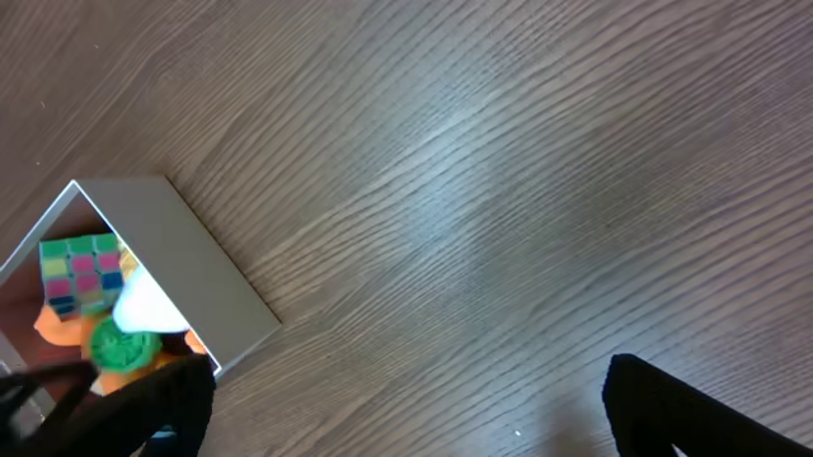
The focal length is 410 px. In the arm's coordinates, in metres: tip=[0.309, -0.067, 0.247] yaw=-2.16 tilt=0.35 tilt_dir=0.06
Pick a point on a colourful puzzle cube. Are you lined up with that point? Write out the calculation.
Colourful puzzle cube: pixel (83, 281)
Spot straight below the gripper: (471, 223)
Error right in the picture ≈ -0.339 m
Error up in the picture ≈ -0.056 m
Picture right, in the arm's axes = (cos(yaw), sin(yaw)) = (cos(-2.16), sin(-2.16)) = (-0.556, -0.831)
Picture up, in the arm's axes = (-sin(yaw), cos(yaw)) = (0.831, -0.556)
Move = error right × picture right + error up × picture up = -0.339 × (-0.556, -0.831) + (-0.056) × (0.831, -0.556) = (0.142, 0.313) m
New position = tip + move = (0.309, -0.067) + (0.142, 0.313) = (0.451, 0.246) m
Distance to move = √(0.142² + 0.313²) = 0.344 m
Lined up (within 0.02 m)? 0.344 ≥ 0.02, so no
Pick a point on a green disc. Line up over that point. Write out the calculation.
Green disc: pixel (122, 351)
Spot straight below the gripper: (471, 223)
Error right in the picture ≈ -0.304 m
Error up in the picture ≈ -0.119 m
Picture right, in the arm's axes = (cos(yaw), sin(yaw)) = (cos(-2.16), sin(-2.16)) = (-0.556, -0.831)
Picture up, in the arm's axes = (-sin(yaw), cos(yaw)) = (0.831, -0.556)
Move = error right × picture right + error up × picture up = -0.304 × (-0.556, -0.831) + (-0.119) × (0.831, -0.556) = (0.070, 0.319) m
New position = tip + move = (0.309, -0.067) + (0.070, 0.319) = (0.379, 0.252) m
Distance to move = √(0.070² + 0.319²) = 0.327 m
Lined up before the move (within 0.02 m)? 0.327 ≥ 0.02, so no
